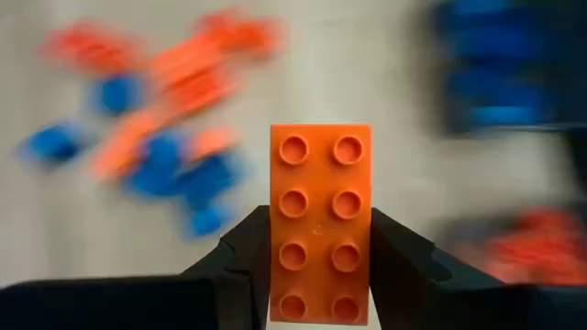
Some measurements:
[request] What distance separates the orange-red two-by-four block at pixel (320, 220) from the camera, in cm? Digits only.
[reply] 8.9
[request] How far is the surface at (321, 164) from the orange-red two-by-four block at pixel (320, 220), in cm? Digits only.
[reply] 1.7
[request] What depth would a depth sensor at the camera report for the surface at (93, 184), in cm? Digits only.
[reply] 27.3
